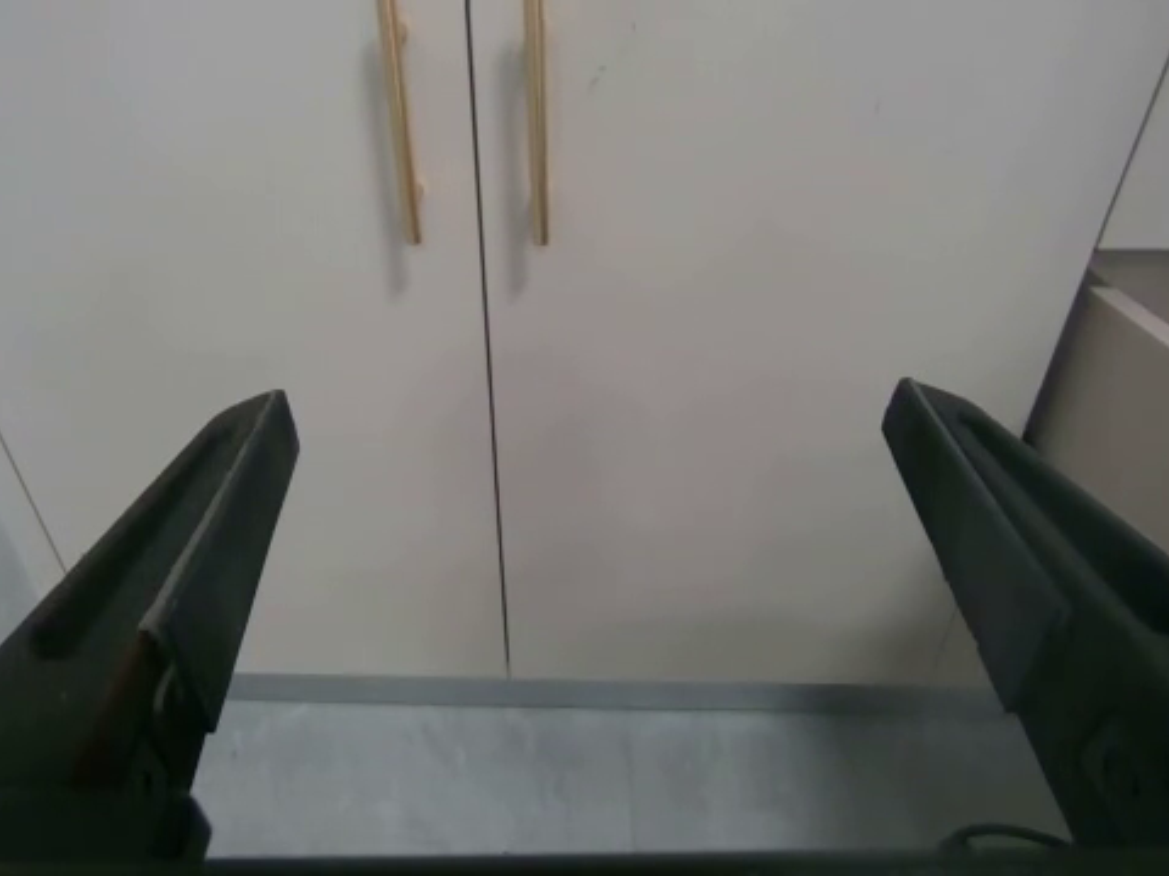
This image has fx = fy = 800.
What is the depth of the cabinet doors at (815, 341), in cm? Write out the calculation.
Actual span ≈ 37.3 cm
Edge pixels: (493, 341), (1055, 341)
Span in pixels = 1055 − 493 = 562 px
Distance = focal length × actual span / span in pixels = 800 × 37.3 / 562 = 53.1 cm
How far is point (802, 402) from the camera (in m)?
0.56
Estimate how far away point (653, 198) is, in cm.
48.1
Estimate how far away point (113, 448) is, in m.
0.60
